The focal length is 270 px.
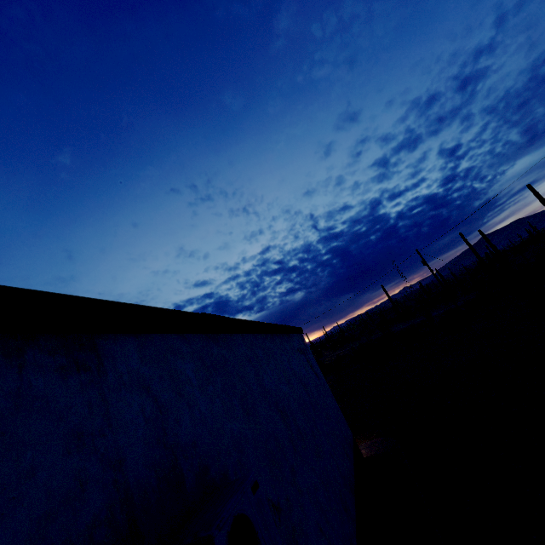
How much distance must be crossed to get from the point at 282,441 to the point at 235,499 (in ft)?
8.12

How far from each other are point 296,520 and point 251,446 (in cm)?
112

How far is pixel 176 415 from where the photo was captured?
241 cm

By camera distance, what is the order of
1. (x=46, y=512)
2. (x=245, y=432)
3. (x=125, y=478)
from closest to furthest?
1. (x=46, y=512)
2. (x=125, y=478)
3. (x=245, y=432)

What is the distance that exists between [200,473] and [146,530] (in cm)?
68

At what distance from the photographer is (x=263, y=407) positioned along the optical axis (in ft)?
13.6

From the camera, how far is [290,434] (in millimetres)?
4586

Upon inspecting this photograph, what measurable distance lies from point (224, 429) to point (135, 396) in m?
1.24

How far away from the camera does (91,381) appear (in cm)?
185

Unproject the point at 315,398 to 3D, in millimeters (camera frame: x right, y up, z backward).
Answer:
(1193, -3484, -7559)

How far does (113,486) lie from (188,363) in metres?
1.36

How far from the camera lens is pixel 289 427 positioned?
4.67 metres

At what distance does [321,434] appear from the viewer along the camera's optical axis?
6.26 metres

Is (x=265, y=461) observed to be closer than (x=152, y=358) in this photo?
No

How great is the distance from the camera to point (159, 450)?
6.77 ft

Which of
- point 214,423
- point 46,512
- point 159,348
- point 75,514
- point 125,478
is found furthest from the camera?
point 214,423

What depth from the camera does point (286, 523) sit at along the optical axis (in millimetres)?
3129

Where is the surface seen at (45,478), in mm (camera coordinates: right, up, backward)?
(-1141, -1034, -1370)

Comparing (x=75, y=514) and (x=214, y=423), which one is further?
(x=214, y=423)

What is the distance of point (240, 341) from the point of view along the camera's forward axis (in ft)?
15.3

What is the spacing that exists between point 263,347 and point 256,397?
1573 mm

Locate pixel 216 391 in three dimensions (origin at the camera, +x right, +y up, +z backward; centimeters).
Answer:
(-65, -139, -320)

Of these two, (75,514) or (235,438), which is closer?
(75,514)
